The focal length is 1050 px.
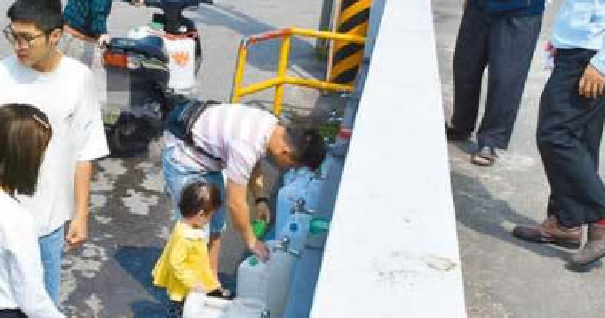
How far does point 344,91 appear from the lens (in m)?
9.49

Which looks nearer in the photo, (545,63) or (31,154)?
(31,154)

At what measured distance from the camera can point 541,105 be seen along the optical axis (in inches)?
213

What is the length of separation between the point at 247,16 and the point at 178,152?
862 centimetres

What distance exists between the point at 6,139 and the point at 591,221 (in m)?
3.18

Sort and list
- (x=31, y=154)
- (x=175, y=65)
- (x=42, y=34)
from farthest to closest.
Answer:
(x=175, y=65) → (x=42, y=34) → (x=31, y=154)

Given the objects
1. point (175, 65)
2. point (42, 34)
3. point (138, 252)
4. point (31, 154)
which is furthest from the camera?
point (175, 65)

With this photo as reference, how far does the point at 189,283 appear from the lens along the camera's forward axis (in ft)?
16.3

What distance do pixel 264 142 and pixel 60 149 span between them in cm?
105

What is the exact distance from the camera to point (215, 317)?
472 centimetres

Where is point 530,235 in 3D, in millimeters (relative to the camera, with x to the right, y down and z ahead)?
(1167, 399, 5640)

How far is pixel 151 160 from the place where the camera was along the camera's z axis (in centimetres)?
798

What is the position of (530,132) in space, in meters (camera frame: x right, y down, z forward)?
(1.60, -0.18, 7.76)

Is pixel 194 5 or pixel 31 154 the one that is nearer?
pixel 31 154

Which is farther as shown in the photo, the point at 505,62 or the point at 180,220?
the point at 505,62

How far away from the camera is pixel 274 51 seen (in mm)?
11879

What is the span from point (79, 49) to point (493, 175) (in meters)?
3.19

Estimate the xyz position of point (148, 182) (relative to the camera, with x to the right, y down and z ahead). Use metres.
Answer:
(-1.11, 0.16, 7.52)

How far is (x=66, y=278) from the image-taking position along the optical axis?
5889mm

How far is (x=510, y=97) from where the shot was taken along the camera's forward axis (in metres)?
6.72

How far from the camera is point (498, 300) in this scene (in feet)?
16.2

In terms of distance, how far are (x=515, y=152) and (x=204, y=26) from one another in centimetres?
624

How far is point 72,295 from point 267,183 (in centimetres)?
227
